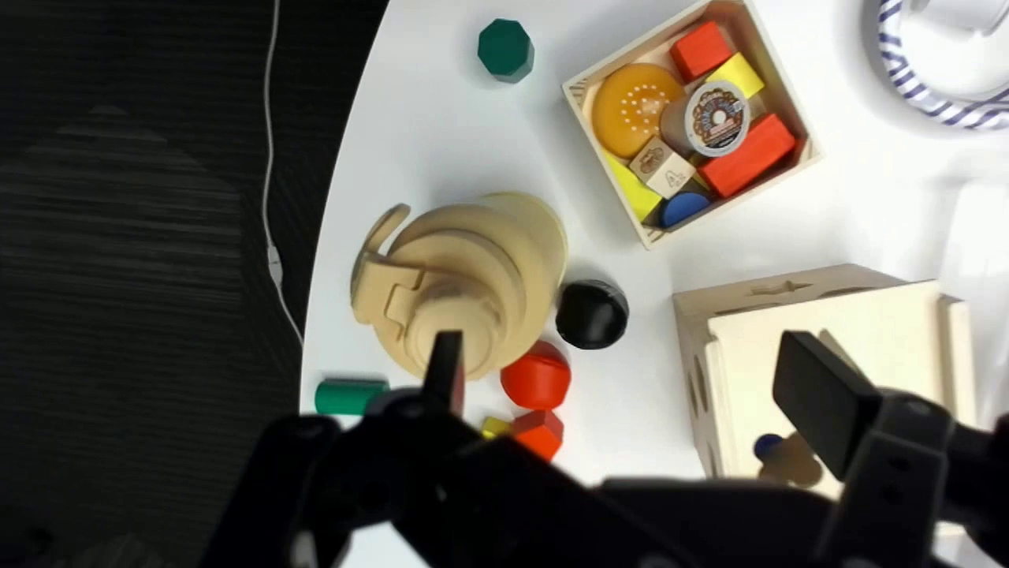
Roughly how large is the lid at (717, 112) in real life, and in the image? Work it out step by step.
Physical size ~ 4.9 cm
Endpoints: (717, 81), (717, 156)
Size in pixels = 156 - 81 = 75 px
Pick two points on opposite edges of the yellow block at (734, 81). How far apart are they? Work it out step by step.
Physical size ~ 3.0 cm
Endpoints: (721, 65), (748, 98)
Size in pixels = sqrt((748 - 721)**2 + (98 - 65)**2) = 43 px
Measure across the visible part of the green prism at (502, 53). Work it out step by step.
Physical size ~ 3.7 cm
Endpoints: (485, 66), (527, 35)
Size in pixels = sqrt((527 - 485)**2 + (66 - 35)**2) = 52 px
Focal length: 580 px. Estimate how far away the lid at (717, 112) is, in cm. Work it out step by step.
Distance from the camera = focal length * physical size / size in pixels = 580 * 4.9 / 75 = 37.9 cm
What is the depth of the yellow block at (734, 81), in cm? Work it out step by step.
Distance from the camera = focal length * physical size / size in pixels = 580 * 3.0 / 43 = 40.5 cm
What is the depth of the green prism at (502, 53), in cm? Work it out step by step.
Distance from the camera = focal length * physical size / size in pixels = 580 * 3.7 / 52 = 41.3 cm
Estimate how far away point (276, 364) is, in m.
1.423
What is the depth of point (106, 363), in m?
1.481
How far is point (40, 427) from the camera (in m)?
1.551
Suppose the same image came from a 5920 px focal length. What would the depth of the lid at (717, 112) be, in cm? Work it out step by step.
Distance from the camera = focal length * physical size / size in pixels = 5920 * 4.9 / 75 = 386.8 cm
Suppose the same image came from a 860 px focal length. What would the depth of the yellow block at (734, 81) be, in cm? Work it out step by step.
Distance from the camera = focal length * physical size / size in pixels = 860 * 3.0 / 43 = 60.0 cm
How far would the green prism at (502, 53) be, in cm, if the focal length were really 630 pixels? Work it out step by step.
Distance from the camera = focal length * physical size / size in pixels = 630 * 3.7 / 52 = 44.8 cm
